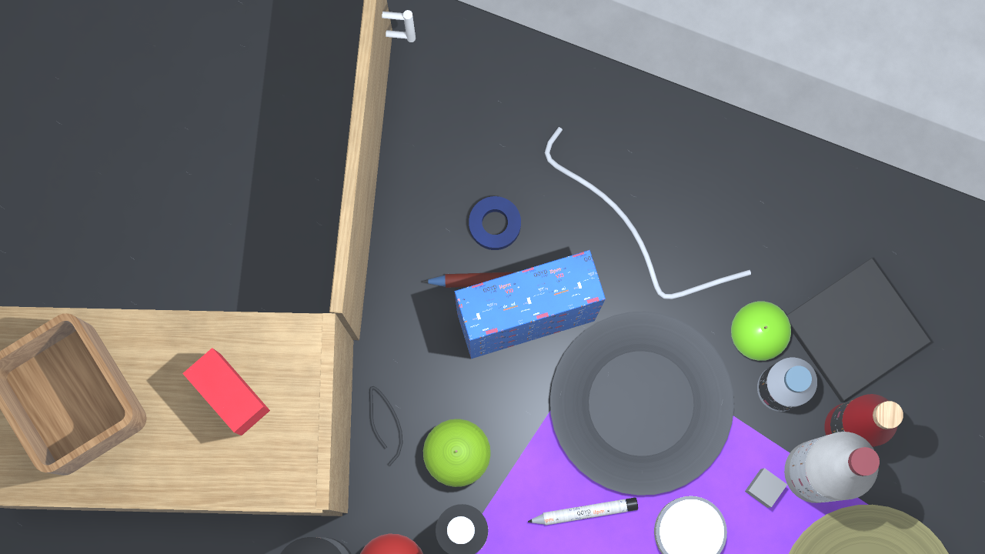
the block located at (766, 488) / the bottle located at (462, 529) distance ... 0.4 m
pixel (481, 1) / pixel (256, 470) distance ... 1.4 m
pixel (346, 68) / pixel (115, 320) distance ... 0.5 m
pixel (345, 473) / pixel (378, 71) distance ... 0.5 m
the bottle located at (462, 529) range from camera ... 2.0 m
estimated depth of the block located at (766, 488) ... 2.2 m
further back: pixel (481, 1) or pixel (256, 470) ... Pixel (481, 1)
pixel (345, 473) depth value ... 2.2 m
